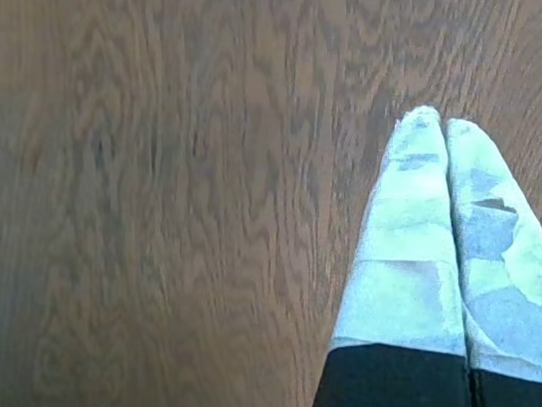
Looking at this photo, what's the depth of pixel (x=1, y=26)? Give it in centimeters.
I'd say 67.2 centimeters.
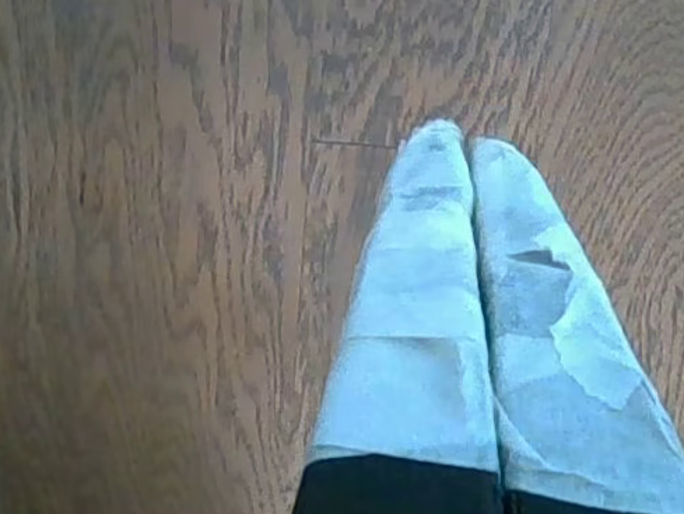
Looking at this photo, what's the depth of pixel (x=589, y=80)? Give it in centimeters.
I'd say 52.5 centimeters.
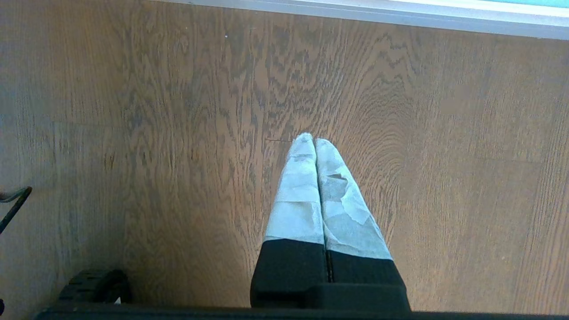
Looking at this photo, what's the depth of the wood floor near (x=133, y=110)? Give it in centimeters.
I'd say 53.0 centimeters.
